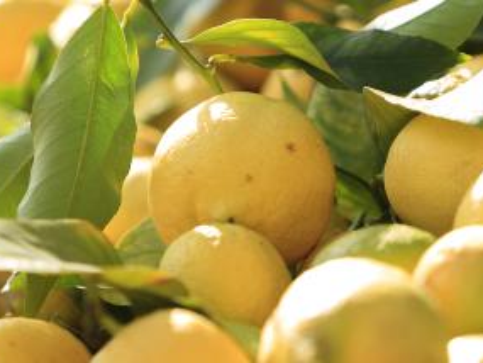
[request] How far off is the ripe lemon near 244,172 from whoever took this picture?
[reply] 0.823 metres.
[request] Report the point-to-point distance between the ripe lemon near 244,172 and the pointed leaf near 12,248.
[reply] 0.124 metres.
[request] How wide should I open the fingers to get around the ripe lemon near 244,172?
[reply] 0.066 metres.
[request] How far away from the viewer does the pointed leaf near 12,248 sit?
[reply] 0.723 metres.
